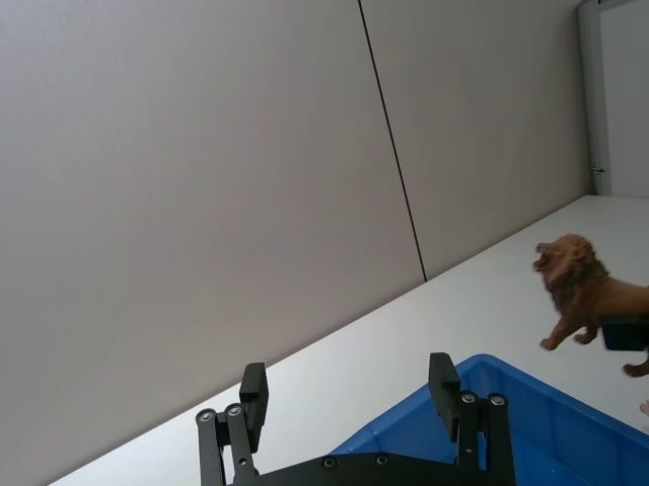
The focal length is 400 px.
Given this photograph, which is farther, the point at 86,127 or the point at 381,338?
the point at 381,338

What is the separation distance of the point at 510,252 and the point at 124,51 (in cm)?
61.1

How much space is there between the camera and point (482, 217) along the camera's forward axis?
688 millimetres

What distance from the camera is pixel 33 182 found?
404 millimetres

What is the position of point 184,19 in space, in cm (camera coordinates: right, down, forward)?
(-15.9, -24.4, 44.3)

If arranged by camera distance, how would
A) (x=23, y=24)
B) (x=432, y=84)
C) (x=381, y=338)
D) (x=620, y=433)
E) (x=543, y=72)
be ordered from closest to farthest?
(x=620, y=433)
(x=23, y=24)
(x=381, y=338)
(x=432, y=84)
(x=543, y=72)

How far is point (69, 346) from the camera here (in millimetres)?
438

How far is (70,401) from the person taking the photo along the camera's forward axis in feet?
1.466

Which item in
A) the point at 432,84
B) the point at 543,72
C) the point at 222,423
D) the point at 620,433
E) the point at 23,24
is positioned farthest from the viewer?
the point at 543,72

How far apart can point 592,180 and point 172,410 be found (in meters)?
0.839

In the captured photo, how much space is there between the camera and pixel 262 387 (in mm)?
169

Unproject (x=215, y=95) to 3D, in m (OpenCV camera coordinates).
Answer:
(-0.131, -0.168, 0.471)

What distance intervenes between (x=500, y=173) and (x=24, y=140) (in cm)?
66.8

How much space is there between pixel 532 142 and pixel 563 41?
0.180m

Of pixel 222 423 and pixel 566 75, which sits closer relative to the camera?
pixel 222 423

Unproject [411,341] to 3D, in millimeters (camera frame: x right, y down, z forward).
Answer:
(108, 133, 507)

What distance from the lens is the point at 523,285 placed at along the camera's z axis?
1.845 feet

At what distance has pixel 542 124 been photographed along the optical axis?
27.74 inches

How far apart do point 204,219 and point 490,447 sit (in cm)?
41.5

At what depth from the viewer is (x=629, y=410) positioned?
1.108 feet

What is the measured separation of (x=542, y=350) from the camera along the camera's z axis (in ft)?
1.423

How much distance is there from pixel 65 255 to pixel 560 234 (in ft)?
2.357

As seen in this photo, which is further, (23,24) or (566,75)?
(566,75)
